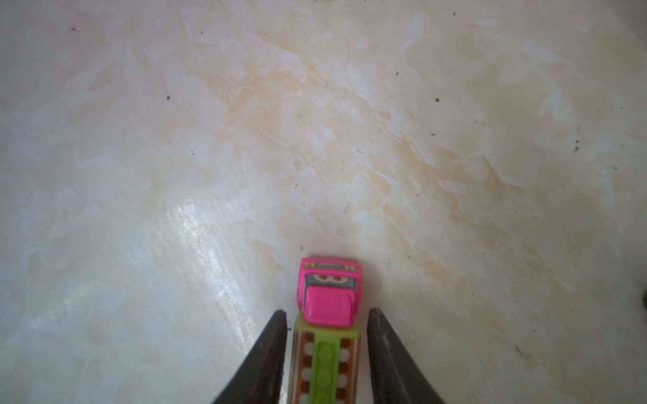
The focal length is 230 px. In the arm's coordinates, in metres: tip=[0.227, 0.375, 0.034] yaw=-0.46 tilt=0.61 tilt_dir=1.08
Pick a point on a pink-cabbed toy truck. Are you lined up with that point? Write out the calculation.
Pink-cabbed toy truck: at (327, 300)
Where the gripper would land, going straight down: (326, 323)
Offset right in the picture ≈ 0.000 m
Offset up in the picture ≈ 0.010 m
Picture right, in the arm's axes = (cos(yaw), sin(yaw)) = (cos(-0.46), sin(-0.46)) = (0.896, -0.444)
Picture up, in the arm's axes = (-sin(yaw), cos(yaw)) = (0.444, 0.896)
Move = offset right · picture right + offset up · picture up = 0.000 · (0.896, -0.444) + 0.010 · (0.444, 0.896) = (0.004, 0.009) m
New position = tip + move = (0.227, 0.375) + (0.004, 0.009) = (0.231, 0.384) m
Length of the move = √(0.004² + 0.009²) = 0.010 m
Lined up (within 0.02 m)? 0.010 < 0.02, so yes
